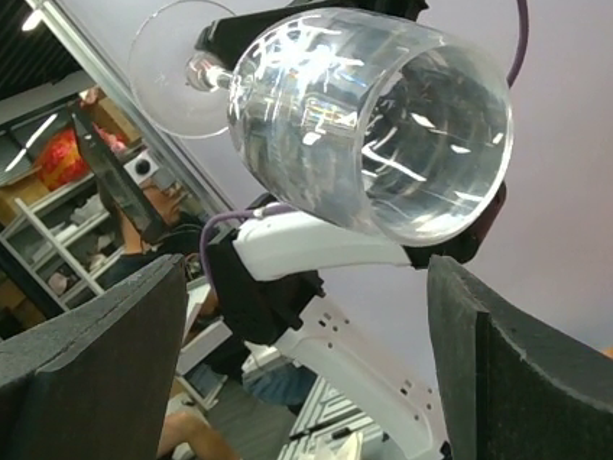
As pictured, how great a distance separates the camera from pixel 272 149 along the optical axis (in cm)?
17.7

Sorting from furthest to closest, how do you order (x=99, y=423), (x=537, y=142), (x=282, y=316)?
(x=537, y=142) → (x=282, y=316) → (x=99, y=423)

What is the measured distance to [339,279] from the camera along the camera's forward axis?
3.206ft

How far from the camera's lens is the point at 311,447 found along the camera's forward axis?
1113 mm

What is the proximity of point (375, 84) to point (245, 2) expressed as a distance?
72.0 cm

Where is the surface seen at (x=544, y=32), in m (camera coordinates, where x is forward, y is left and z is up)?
(0.704, -0.280, 0.232)

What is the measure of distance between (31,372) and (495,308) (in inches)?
2.80

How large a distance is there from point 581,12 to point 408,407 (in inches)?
18.75

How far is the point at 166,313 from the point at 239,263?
1.495 feet

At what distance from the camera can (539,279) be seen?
858 mm

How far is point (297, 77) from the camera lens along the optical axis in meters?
0.173

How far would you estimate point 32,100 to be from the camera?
15.036ft

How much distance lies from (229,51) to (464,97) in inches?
6.16

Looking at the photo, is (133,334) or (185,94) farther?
(185,94)

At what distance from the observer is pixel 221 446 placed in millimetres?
3154

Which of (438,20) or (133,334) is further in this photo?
(438,20)

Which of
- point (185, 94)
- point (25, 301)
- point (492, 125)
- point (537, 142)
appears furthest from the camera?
point (25, 301)

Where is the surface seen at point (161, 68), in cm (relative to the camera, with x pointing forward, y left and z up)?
(30.4, 7.1, 8.0)

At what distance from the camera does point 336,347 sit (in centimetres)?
61.1

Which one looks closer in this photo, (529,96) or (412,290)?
(529,96)

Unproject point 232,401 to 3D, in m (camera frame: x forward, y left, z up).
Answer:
(4.127, 0.474, -1.100)

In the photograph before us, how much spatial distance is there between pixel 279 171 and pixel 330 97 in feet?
0.094

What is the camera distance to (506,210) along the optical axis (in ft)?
2.719
